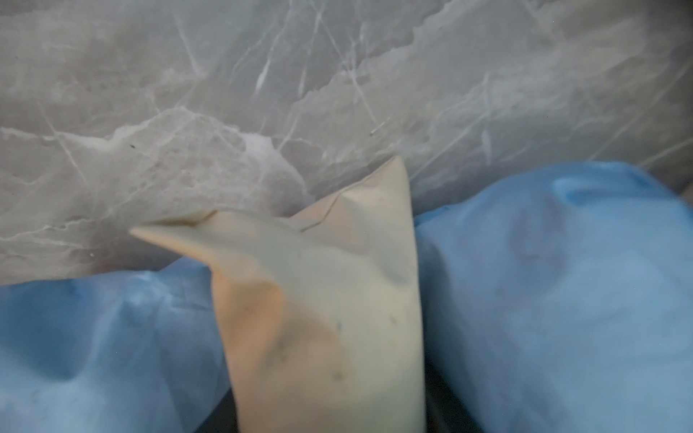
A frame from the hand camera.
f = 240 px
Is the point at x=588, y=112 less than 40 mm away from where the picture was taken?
No.
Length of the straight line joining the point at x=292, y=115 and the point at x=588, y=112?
103 mm.
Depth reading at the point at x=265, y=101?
94 mm.
